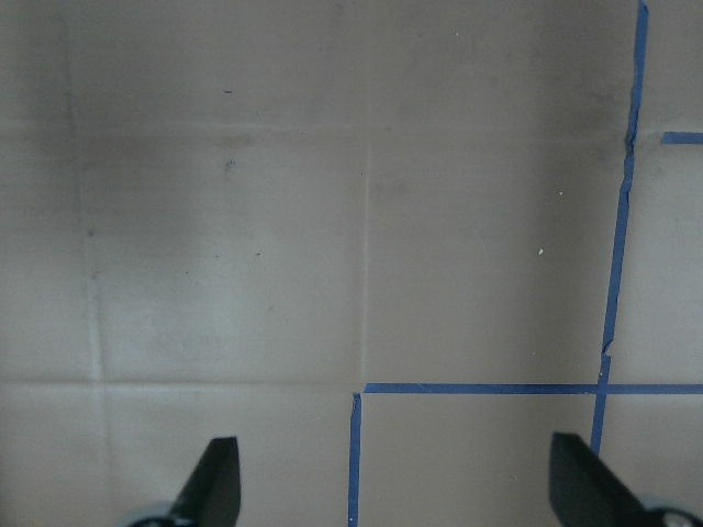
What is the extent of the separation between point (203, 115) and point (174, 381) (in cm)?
24.6

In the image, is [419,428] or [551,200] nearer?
[551,200]

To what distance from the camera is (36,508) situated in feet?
1.63

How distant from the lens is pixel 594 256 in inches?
18.44

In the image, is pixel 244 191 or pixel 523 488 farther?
pixel 523 488

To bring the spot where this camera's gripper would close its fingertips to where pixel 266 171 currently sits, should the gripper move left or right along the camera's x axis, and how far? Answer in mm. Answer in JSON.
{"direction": "left", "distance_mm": 88}

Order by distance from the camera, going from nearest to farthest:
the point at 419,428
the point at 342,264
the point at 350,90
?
the point at 350,90
the point at 342,264
the point at 419,428

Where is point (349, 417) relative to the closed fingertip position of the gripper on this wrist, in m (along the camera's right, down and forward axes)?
(-0.015, 0.090, 0.334)

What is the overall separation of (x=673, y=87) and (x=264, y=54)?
0.35 m

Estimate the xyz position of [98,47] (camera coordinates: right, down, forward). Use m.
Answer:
(-0.213, -0.182, 0.426)

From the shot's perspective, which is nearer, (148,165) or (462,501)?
(148,165)

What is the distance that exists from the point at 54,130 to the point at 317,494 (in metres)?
0.42

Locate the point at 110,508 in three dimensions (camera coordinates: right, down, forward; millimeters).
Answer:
(-239, 241, 501)

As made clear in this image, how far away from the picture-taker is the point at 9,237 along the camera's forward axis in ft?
1.49

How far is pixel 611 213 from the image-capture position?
0.46 m

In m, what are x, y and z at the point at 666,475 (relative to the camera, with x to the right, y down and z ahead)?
(0.317, 0.213, 0.513)

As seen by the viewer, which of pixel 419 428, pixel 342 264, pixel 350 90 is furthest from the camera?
pixel 419 428

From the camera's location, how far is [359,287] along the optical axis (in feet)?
1.54

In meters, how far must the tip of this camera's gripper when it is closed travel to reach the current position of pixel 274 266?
0.32

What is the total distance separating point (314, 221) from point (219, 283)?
0.10m

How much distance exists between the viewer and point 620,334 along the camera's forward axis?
1.585 ft

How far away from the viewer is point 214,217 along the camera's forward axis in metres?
0.46

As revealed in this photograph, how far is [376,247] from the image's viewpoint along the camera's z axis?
46.3cm

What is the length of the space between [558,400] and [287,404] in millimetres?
263

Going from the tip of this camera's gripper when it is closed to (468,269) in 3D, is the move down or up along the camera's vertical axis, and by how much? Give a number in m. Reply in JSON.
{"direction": "up", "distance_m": 0.054}

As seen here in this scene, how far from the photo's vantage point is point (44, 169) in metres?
0.44

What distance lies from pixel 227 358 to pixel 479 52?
354 mm
